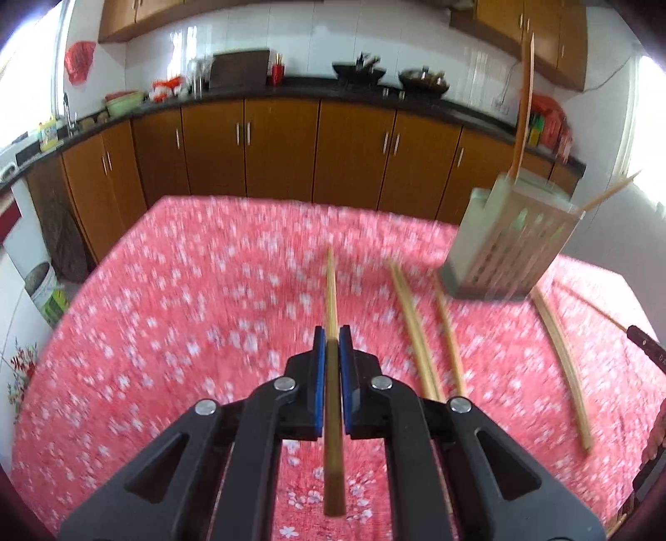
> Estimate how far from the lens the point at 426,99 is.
1.185 meters
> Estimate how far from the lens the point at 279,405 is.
0.068 meters
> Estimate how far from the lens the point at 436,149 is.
1.187 meters
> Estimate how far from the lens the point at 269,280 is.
0.252 meters
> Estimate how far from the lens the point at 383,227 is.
0.349 meters
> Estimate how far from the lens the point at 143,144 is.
1.090 meters
